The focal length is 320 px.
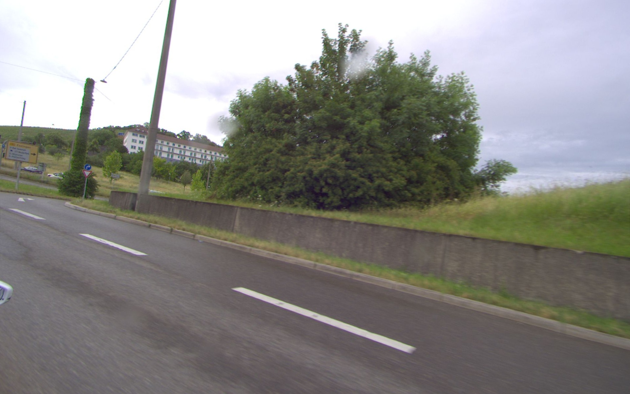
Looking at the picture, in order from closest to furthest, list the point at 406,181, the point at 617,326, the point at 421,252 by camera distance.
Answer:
the point at 617,326 < the point at 421,252 < the point at 406,181

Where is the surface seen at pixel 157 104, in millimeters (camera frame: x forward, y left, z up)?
(16272, 8020, 4883)

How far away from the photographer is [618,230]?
8.23m

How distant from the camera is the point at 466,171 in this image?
58.1ft

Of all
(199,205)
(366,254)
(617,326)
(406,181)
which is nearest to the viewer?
(617,326)

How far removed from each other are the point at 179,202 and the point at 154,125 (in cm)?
473

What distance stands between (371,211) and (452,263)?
5.13m

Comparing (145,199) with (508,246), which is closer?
(508,246)

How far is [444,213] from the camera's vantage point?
11.3 meters

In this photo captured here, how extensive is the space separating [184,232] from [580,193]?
13.5 m

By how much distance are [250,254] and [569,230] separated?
8.79 m

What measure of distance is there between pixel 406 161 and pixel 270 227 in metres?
6.86

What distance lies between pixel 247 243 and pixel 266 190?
4.45 metres

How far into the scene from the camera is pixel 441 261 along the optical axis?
26.8 feet

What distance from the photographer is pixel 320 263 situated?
8661 mm

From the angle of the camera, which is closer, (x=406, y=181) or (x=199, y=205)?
(x=199, y=205)

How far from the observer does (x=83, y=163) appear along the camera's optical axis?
33.2m

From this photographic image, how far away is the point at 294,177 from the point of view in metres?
12.9

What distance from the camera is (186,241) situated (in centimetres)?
1046

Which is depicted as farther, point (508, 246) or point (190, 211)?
point (190, 211)

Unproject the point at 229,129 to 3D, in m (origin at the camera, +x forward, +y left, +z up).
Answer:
(16.96, 4.56, 3.87)

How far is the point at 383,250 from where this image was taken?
29.7 ft

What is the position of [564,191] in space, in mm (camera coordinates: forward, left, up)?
(9826, -7536, 415)
